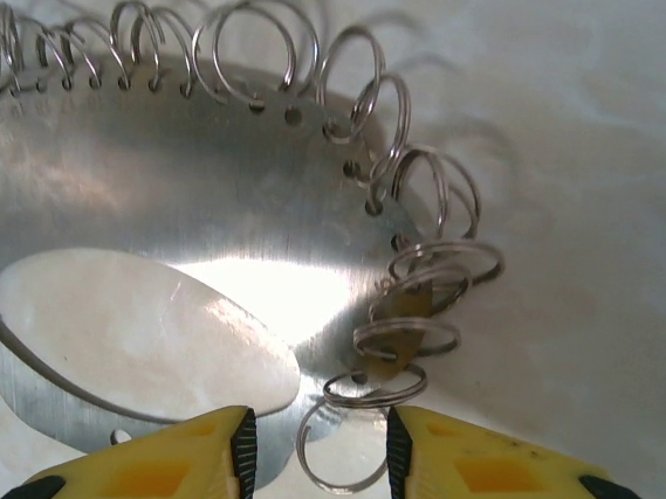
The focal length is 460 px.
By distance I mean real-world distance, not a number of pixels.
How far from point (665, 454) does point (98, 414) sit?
15.1 cm

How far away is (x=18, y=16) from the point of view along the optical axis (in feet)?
0.437

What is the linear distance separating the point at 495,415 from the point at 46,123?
0.146 meters

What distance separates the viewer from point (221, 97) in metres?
0.114

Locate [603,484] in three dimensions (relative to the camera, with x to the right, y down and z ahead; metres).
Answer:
(0.037, 0.032, 0.062)

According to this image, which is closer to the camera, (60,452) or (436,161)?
(436,161)

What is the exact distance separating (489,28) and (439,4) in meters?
0.012

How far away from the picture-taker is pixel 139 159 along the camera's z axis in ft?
0.411

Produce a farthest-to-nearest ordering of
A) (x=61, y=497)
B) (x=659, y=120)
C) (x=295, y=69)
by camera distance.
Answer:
(x=295, y=69), (x=659, y=120), (x=61, y=497)

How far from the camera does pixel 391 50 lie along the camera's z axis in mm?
101

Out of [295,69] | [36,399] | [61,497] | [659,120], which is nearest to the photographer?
[61,497]

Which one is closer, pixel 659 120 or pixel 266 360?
pixel 659 120

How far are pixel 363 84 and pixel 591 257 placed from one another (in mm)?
60

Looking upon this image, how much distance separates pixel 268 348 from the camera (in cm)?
12.1

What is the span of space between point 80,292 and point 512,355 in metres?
0.124

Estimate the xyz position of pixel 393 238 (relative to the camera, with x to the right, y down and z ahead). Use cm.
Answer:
(1.4, -0.2, 10.6)

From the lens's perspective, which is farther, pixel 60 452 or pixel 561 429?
pixel 60 452

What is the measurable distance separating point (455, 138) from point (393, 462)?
69mm

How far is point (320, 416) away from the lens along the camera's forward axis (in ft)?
0.388

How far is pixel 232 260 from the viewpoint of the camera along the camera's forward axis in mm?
120

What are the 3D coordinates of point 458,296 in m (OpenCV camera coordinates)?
(0.028, 0.010, 0.103)

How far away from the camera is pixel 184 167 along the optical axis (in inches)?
4.77

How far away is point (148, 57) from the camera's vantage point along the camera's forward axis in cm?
12.1
